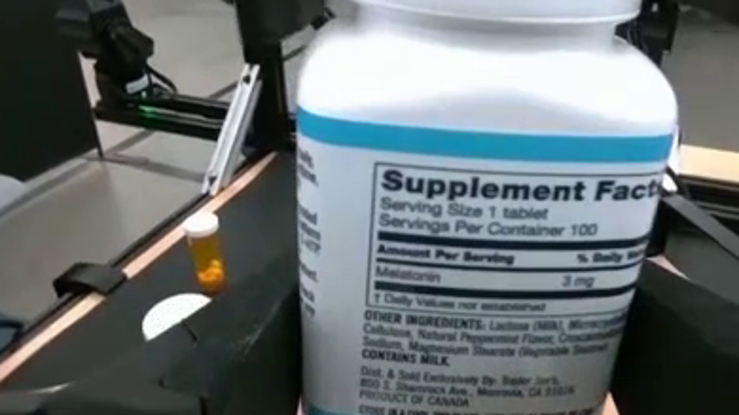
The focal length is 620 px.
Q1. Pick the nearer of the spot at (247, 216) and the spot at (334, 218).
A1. The spot at (334, 218).

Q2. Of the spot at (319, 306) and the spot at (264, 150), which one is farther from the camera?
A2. The spot at (264, 150).

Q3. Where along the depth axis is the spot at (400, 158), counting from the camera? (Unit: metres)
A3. About 0.072 meters.

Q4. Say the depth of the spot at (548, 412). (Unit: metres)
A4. About 0.084 meters.

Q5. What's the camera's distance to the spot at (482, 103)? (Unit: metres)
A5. About 0.069 meters.

